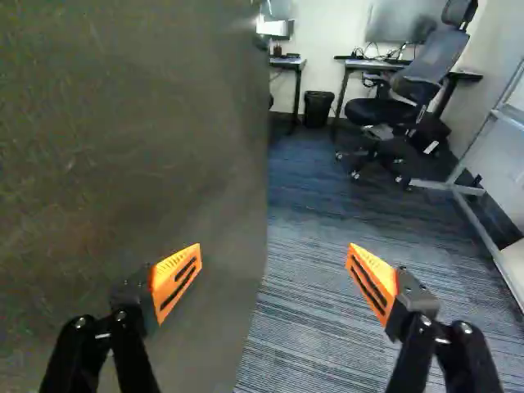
width of the wastebasket at pixel [318, 109]? Give it in feet. approximately 1.0 feet
What is the distance between the camera and the wastebasket at pixel [318, 109]? Give it in feet. approximately 8.0 feet
Distance of the worktop at pixel [372, 65] from the lens? Give it in feet. approximately 5.9 feet
